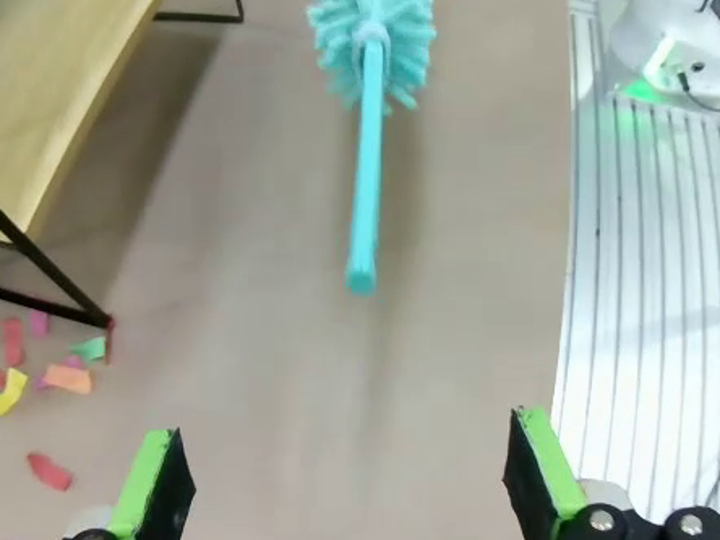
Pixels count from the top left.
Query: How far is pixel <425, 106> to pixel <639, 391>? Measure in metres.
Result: Approximately 0.395 m.
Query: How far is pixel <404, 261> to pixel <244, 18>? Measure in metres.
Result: Approximately 0.378 m.
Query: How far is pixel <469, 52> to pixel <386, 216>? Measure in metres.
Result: Approximately 0.240 m.
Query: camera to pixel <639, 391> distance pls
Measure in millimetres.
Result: Its depth is about 607 mm.
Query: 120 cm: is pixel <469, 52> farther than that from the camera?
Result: Nope
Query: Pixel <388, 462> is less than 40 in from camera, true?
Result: Yep
